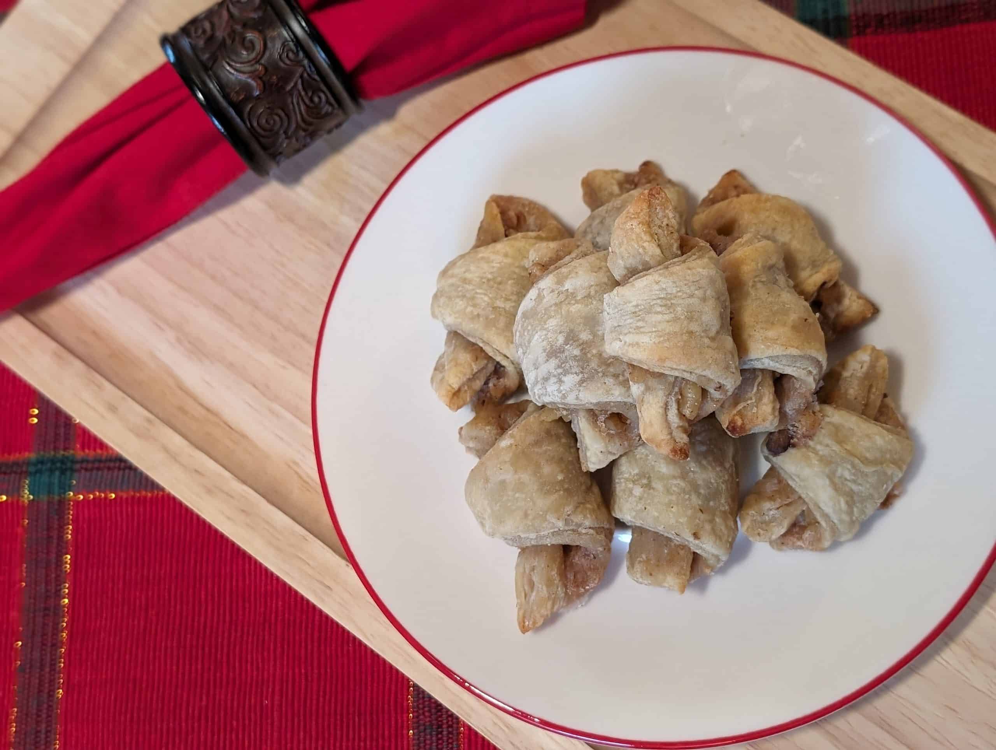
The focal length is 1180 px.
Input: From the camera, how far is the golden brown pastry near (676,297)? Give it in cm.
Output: 31.9
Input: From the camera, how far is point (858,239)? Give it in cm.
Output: 38.3
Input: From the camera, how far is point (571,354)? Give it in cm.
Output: 33.5
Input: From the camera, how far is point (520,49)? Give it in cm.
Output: 44.0
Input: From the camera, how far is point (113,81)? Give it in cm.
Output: 46.2
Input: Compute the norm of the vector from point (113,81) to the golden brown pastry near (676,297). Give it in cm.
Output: 26.3
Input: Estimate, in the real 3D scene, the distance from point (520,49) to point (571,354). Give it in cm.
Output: 15.7
